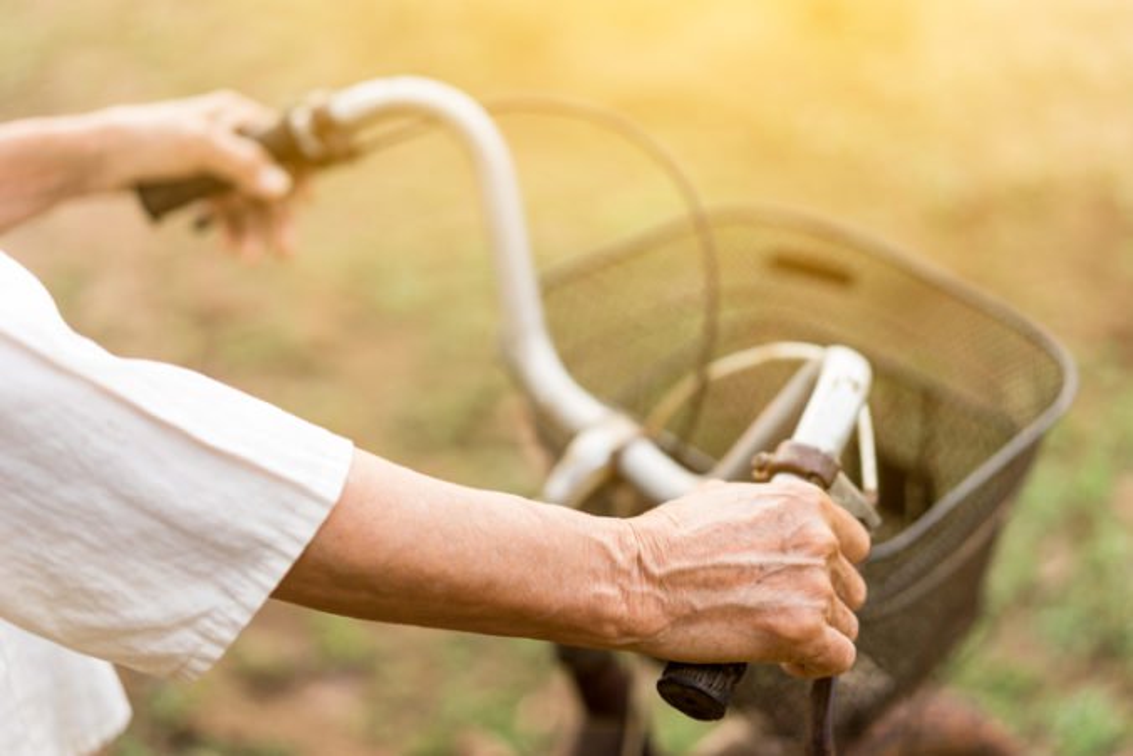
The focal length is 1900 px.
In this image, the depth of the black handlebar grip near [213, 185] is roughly one hundred twenty-three centimetres.
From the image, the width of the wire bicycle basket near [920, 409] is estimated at thirty-two centimetres.
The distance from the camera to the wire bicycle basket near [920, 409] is one hundred twenty-five centimetres.
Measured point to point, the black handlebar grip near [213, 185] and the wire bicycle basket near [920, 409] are forty-nine centimetres apart.
